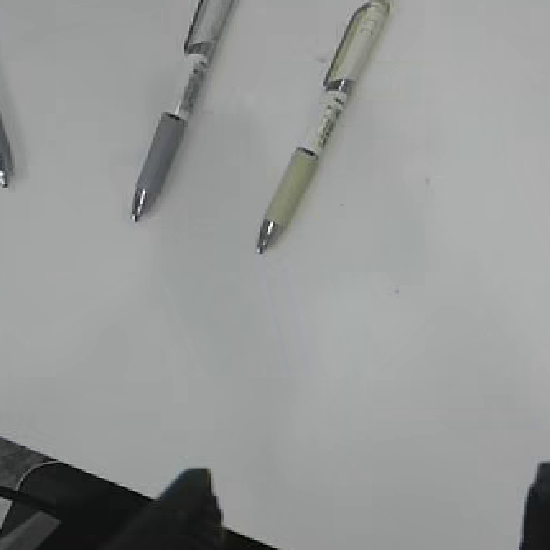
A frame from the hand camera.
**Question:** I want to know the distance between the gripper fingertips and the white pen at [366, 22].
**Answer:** 12.7 inches

